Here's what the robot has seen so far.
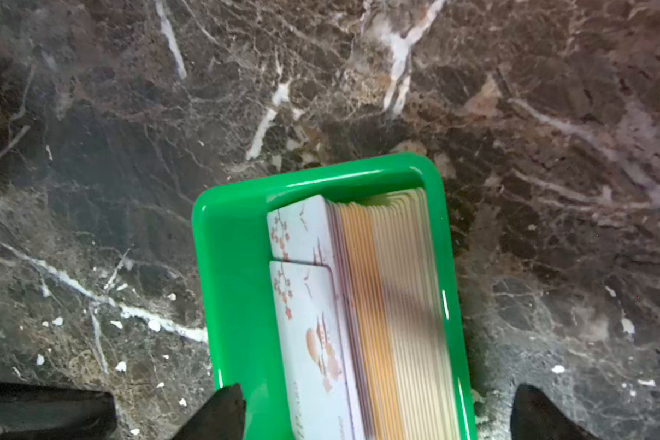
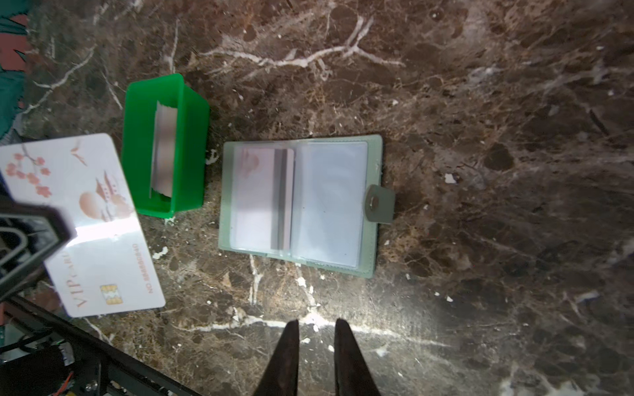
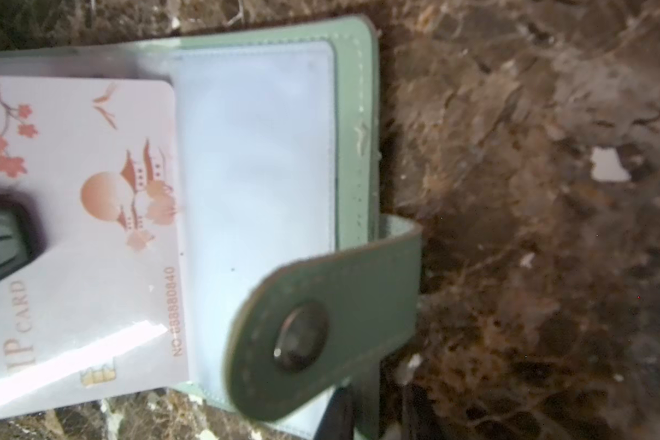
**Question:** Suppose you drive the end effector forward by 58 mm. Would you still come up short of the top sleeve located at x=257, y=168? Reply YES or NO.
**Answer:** NO

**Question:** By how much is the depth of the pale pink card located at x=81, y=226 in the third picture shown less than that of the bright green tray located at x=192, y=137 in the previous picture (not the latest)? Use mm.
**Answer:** 129 mm

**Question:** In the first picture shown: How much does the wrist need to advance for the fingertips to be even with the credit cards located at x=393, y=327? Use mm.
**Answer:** 31 mm

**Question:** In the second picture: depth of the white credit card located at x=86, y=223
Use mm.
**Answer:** 110 mm

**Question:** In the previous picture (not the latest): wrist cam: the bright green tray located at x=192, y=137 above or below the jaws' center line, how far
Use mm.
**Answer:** 43 mm up

